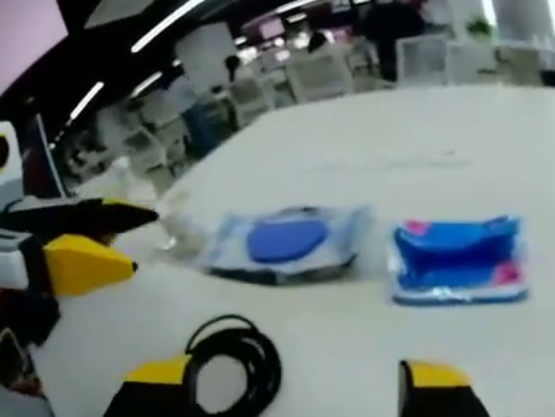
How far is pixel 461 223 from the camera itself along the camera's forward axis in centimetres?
26.7

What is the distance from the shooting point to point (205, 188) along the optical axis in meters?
0.654

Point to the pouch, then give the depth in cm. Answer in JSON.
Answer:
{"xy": [288, 240], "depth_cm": 33.9}

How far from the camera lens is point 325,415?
16.3cm

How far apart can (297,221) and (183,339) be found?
0.670ft

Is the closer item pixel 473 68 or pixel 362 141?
pixel 362 141

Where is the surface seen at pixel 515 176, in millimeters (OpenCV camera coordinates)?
(334, -57, 293)

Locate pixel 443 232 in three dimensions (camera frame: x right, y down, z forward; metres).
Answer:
(0.178, 0.022, 0.265)

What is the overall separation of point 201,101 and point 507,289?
4.004m

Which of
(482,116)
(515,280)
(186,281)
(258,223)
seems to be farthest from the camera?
(482,116)

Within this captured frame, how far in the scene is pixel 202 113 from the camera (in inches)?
131.30

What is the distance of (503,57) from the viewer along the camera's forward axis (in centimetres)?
231.6

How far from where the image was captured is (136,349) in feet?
0.939

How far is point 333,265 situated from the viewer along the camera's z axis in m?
0.270

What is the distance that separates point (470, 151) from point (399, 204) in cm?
19.6

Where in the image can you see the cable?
(234, 373)

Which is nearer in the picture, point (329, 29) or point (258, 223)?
point (258, 223)

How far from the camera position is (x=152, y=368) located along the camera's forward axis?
83 mm

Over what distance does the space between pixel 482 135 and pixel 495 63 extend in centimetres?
363.0
